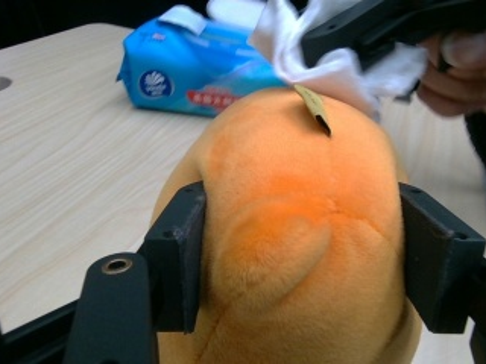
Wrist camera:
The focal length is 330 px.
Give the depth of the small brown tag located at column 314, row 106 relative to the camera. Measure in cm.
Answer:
8.9 cm
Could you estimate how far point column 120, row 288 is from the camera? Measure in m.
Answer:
0.061 m
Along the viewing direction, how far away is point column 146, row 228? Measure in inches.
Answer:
9.1 in
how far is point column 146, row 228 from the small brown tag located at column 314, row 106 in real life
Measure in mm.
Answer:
174 mm
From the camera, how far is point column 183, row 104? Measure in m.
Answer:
0.334 m
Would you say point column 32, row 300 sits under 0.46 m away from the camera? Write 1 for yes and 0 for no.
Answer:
1
